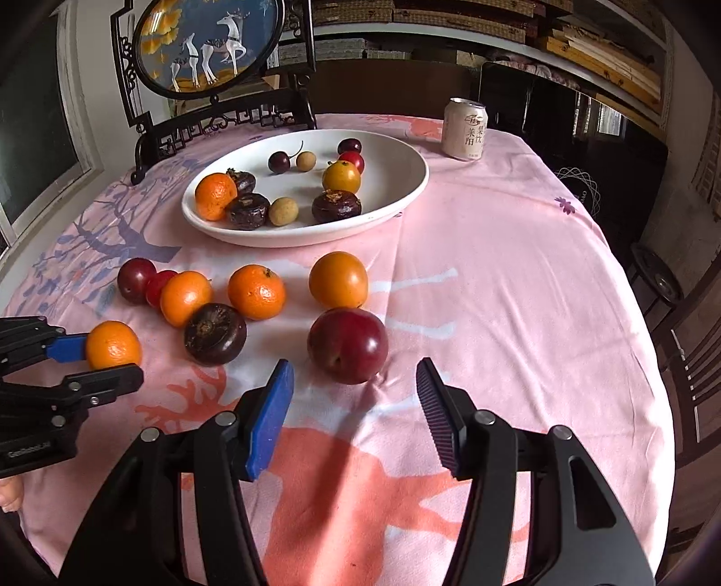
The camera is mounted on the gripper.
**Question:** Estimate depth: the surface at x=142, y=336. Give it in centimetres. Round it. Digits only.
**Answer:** 16

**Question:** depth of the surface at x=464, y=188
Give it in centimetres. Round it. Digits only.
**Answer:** 28

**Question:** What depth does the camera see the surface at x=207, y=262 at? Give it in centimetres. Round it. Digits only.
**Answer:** 21

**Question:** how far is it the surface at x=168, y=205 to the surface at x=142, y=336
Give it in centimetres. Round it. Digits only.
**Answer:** 21

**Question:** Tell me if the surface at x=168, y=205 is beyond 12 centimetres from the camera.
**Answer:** yes

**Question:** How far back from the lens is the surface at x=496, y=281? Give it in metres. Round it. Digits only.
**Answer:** 0.19

